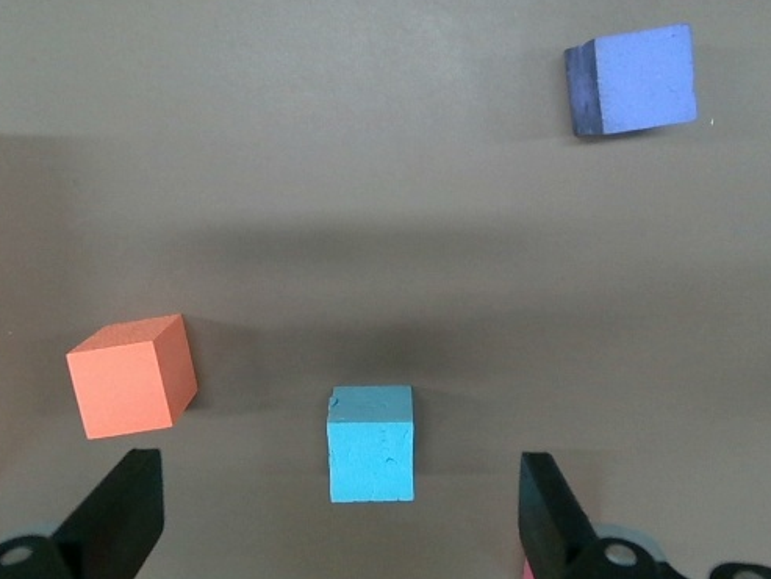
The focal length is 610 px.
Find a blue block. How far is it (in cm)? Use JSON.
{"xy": [629, 80], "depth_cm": 36.7}
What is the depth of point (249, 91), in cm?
42.7
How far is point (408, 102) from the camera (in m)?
0.428
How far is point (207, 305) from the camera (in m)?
0.454
